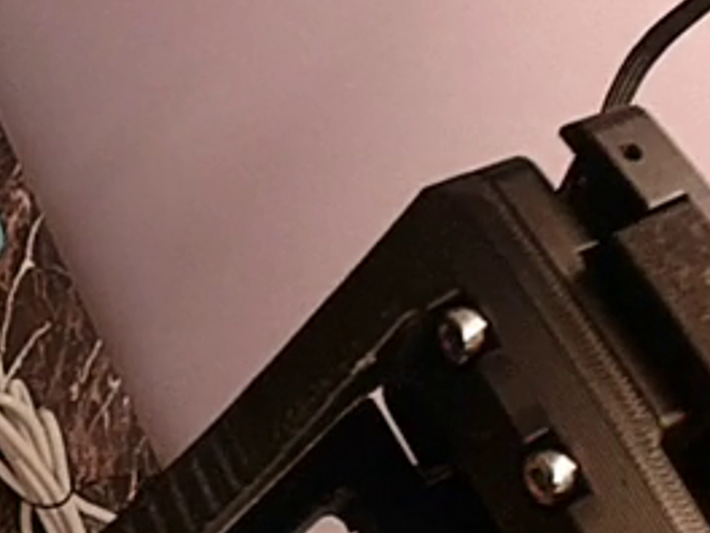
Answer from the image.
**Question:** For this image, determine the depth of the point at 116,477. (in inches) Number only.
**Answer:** 26.5

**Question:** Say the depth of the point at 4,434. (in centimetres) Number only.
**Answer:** 45.7

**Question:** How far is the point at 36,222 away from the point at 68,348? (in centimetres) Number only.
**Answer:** 9.2

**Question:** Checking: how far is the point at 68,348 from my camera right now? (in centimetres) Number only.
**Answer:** 60.7

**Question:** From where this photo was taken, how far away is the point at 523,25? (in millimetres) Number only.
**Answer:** 546

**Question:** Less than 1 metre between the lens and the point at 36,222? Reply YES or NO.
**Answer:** YES

